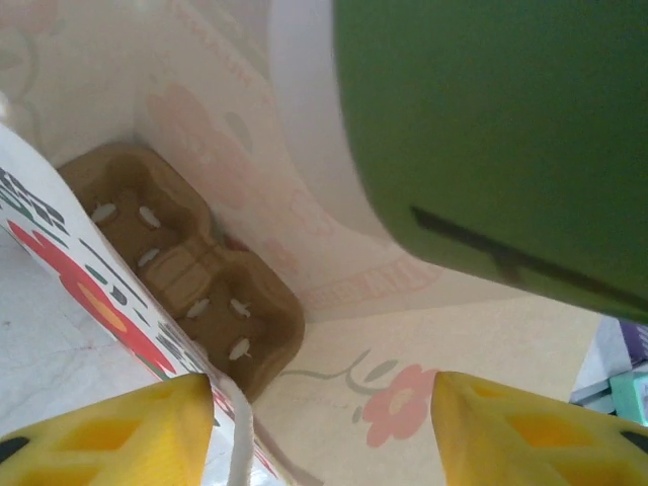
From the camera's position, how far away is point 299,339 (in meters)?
0.320

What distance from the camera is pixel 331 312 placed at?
0.294 meters

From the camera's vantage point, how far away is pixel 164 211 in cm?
31.5

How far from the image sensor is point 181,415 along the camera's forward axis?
75mm

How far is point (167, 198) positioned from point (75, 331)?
4.63 inches

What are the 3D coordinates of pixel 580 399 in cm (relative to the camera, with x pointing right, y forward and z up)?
(34.0, 51.0, -20.1)

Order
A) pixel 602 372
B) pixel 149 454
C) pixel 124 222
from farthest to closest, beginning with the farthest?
pixel 602 372, pixel 124 222, pixel 149 454

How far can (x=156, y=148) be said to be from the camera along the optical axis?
295 mm

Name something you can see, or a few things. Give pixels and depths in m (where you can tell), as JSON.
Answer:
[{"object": "brown cup tray", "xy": [192, 273], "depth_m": 0.309}, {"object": "green takeout coffee", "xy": [506, 131]}]

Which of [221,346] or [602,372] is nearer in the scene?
[221,346]

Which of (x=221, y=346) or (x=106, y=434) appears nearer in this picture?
(x=106, y=434)

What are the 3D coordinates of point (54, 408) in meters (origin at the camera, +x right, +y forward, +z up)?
(-0.183, 0.272, -0.114)

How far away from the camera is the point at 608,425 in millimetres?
65

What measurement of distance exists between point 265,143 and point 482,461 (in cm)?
18.2

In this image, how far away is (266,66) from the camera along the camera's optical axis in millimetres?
170

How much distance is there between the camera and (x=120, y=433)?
71 mm

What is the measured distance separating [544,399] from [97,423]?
0.269 ft

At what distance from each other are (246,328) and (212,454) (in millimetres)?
100
